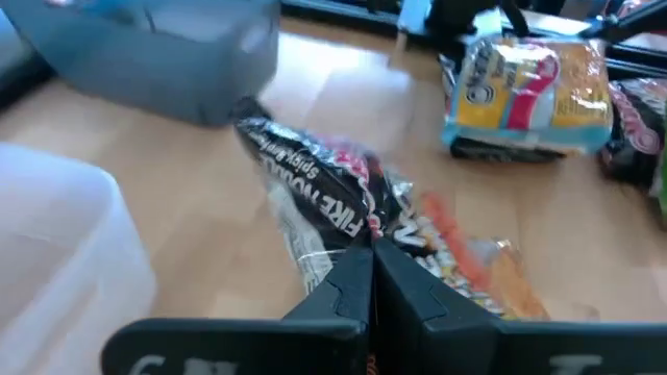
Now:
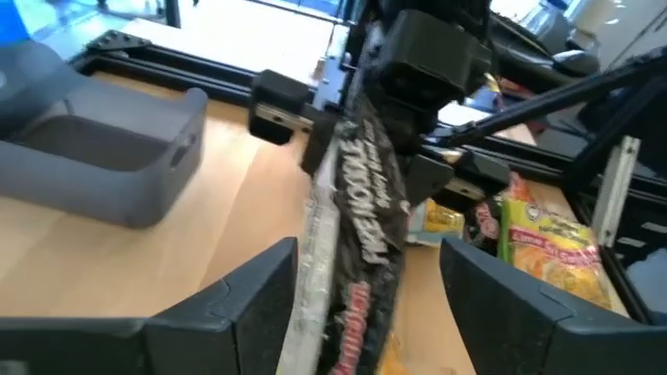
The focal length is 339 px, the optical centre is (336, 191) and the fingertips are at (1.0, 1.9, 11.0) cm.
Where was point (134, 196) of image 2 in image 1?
[209, 71]
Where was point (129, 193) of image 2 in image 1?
[204, 65]
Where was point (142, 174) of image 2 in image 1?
[216, 41]
